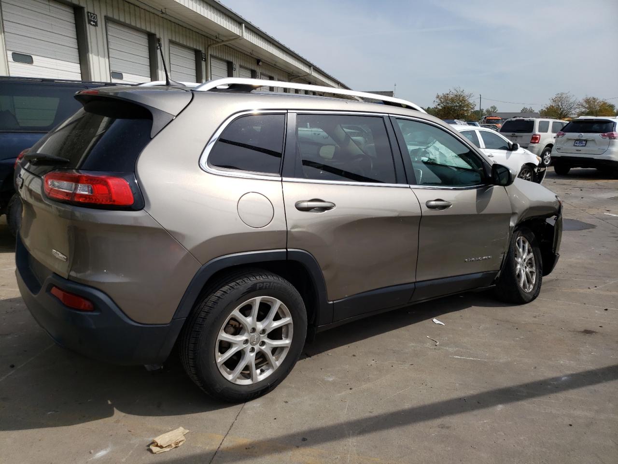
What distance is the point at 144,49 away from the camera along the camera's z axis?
12570mm

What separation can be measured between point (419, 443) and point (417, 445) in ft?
0.08

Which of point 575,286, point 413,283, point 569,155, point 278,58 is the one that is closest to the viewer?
point 413,283

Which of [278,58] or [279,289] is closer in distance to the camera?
[279,289]

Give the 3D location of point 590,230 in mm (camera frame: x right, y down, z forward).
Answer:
(4658, -28, 8500)

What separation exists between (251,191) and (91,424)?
1504 mm

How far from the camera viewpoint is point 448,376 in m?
3.36

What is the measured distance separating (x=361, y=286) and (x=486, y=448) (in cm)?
121

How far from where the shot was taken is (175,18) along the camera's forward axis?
13.2 m

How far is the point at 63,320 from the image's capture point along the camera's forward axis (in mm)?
2518

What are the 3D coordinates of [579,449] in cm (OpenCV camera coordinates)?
(138, 111, 261)

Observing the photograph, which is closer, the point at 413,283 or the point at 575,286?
the point at 413,283

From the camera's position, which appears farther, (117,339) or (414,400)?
(414,400)

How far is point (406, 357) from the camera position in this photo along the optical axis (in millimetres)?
3631

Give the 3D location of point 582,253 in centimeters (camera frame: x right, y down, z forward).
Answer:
(370, 28, 693)

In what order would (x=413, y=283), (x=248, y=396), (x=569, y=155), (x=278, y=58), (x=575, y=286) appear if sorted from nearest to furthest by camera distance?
(x=248, y=396) → (x=413, y=283) → (x=575, y=286) → (x=569, y=155) → (x=278, y=58)

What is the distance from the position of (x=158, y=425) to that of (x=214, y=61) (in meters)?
15.5

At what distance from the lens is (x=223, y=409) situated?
2.92 metres

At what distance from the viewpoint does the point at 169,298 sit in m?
2.56

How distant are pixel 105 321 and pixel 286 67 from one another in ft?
73.8

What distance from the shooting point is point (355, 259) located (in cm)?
329

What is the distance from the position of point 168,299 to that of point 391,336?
203cm

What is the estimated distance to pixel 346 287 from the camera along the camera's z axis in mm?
3301
